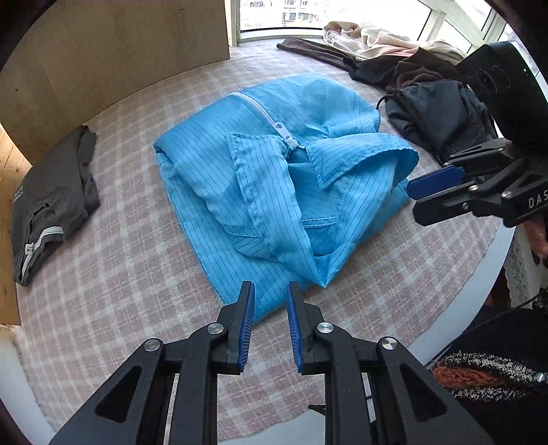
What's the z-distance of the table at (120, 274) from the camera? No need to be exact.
20 cm
